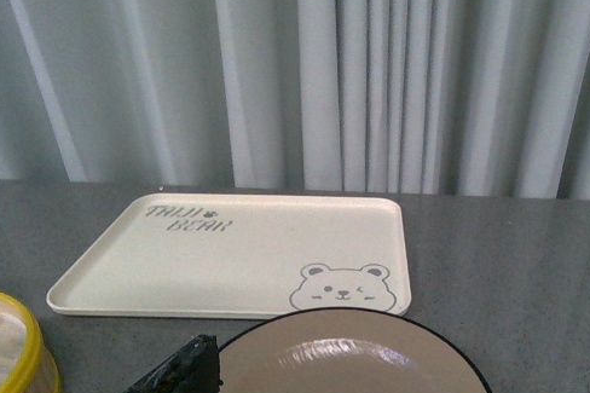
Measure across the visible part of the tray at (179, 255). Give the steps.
True span ~ 37.7 cm
Edge pixels: (83, 254), (405, 259)
Apparent span = sqrt((405 - 83)**2 + (259 - 254)**2) = 322 px
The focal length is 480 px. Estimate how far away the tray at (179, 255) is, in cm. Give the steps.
Depth = focal length * true span / apparent span = 480 * 37.7 / 322 = 56.2 cm
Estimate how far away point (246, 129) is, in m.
0.687
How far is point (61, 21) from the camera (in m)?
0.637
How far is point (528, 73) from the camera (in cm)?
66.5
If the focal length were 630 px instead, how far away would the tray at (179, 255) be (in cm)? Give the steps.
Depth = focal length * true span / apparent span = 630 * 37.7 / 322 = 73.8 cm
